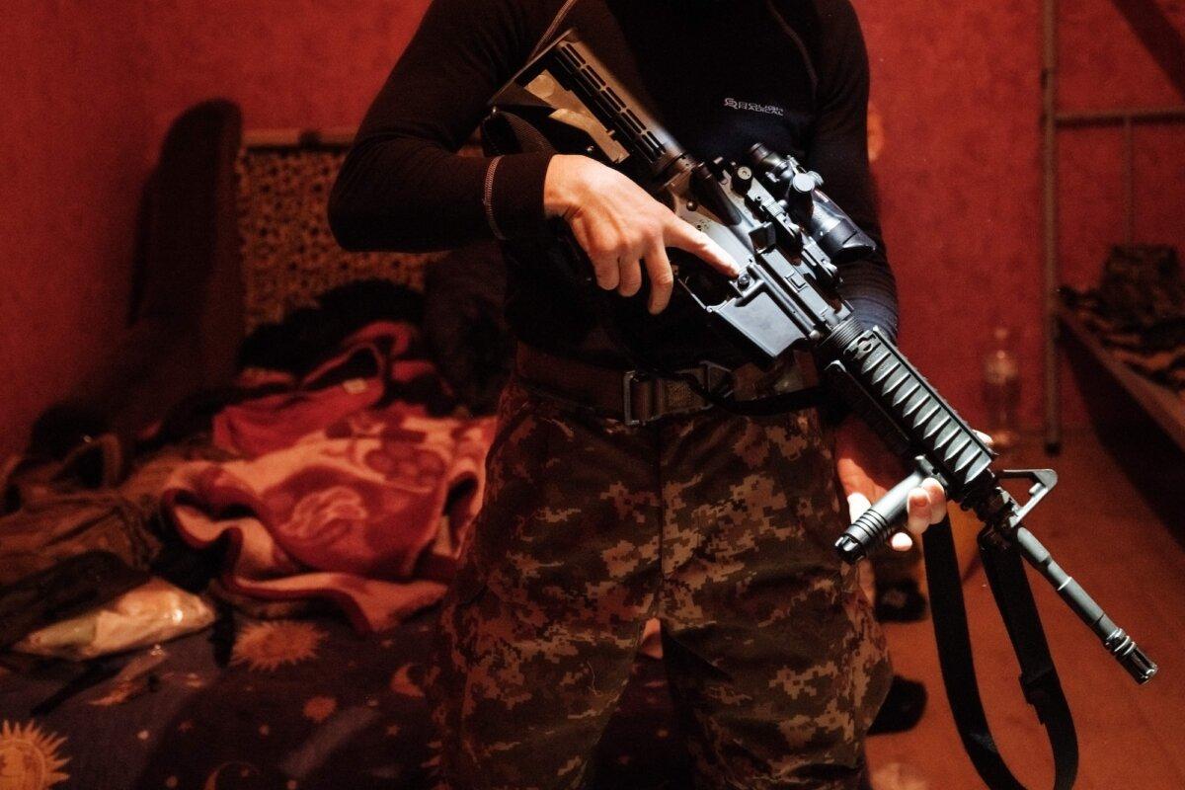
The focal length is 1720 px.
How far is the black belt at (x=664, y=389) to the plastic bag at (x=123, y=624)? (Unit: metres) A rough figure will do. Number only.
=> 1.3
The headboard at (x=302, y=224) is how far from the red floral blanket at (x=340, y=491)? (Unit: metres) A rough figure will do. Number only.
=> 0.9
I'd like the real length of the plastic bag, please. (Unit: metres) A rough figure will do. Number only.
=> 0.3
